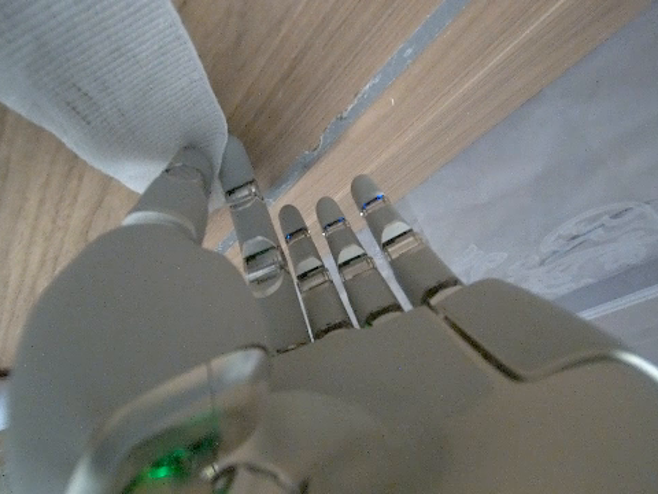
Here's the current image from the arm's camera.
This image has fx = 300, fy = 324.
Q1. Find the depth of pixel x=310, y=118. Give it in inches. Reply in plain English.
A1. It's 6.5 in away.

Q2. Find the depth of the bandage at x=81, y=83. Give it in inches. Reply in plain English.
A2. It's 3.1 in away.

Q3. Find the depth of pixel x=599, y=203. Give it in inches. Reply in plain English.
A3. It's 13.1 in away.

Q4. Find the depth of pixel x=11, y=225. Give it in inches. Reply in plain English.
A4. It's 4.2 in away.

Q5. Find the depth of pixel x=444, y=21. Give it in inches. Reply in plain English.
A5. It's 6.4 in away.

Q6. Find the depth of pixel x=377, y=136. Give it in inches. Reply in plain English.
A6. It's 9.1 in away.

